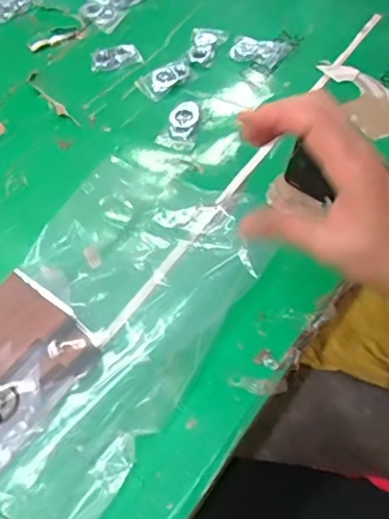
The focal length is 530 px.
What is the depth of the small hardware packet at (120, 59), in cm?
71.8
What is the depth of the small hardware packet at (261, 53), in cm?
69.0
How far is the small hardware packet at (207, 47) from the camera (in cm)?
70.9
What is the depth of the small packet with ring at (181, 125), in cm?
64.3
